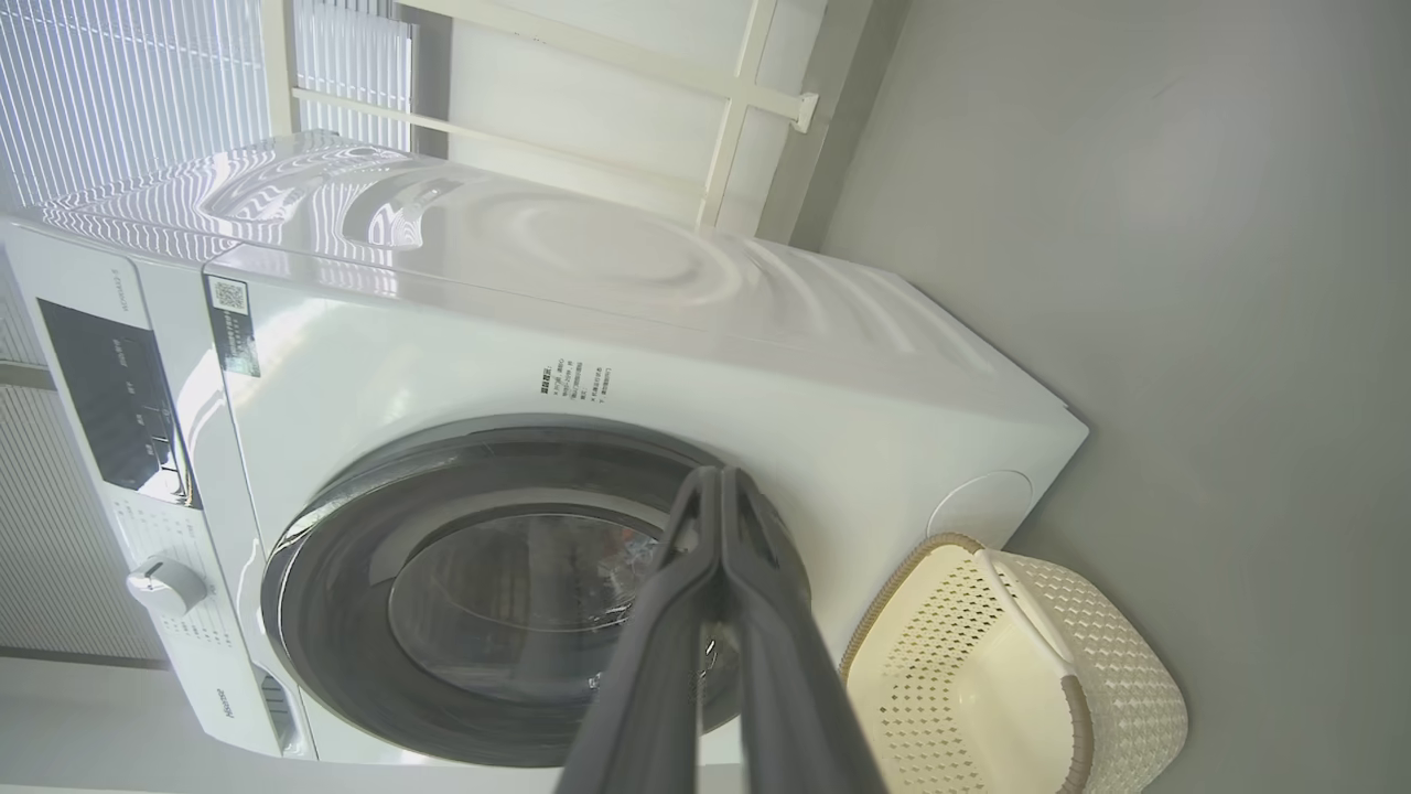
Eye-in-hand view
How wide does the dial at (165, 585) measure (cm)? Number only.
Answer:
5.3
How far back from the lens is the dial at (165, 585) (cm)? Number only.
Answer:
42.7
